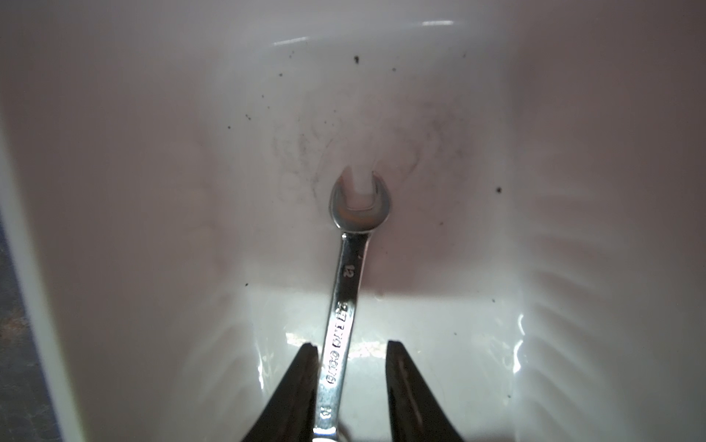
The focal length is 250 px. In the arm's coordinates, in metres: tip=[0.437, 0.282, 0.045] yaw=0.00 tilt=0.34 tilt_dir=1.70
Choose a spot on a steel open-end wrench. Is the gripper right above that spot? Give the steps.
Steel open-end wrench: pixel (356, 223)
Spot straight below the gripper: (352, 321)
Error right in the picture ≈ 0.002 m
Error up in the picture ≈ 0.046 m
Picture right, in the arm's axes = (cos(yaw), sin(yaw)) = (cos(0.00), sin(0.00)) = (1.000, 0.000)
Picture up, in the arm's axes = (-sin(yaw), cos(yaw)) = (0.000, 1.000)
Move = error right × picture right + error up × picture up = 0.002 × (1.000, 0.000) + 0.046 × (0.000, 1.000) = (0.002, 0.046) m
Target = tip + move = (0.437, 0.282) + (0.002, 0.046) = (0.439, 0.328) m
Length of the move = √(0.002² + 0.046²) = 0.046 m
Lined up (within 0.02 m)? 0.046 ≥ 0.02, so no
